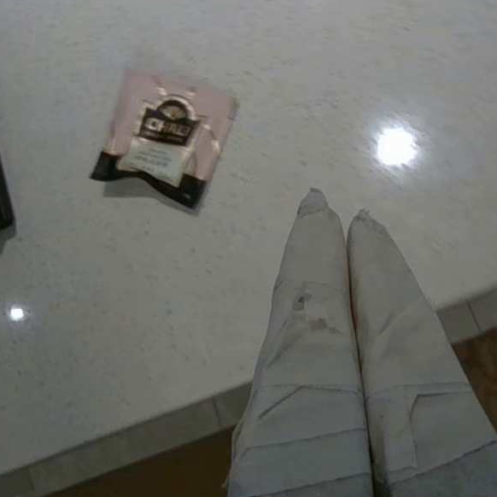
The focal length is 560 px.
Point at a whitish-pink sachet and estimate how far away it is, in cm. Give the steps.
Position in the image: (167, 135)
Endpoints: (150, 183), (185, 80)
Apparent size = sqrt((185 - 150)**2 + (183 - 80)**2) = 109 px
Actual size ~ 8.5 cm
Depth = focal length * actual size / apparent size = 560 * 8.5 / 109 = 43.7 cm
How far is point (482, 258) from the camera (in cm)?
35.1
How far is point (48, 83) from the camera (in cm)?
45.1
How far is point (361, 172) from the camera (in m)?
0.378
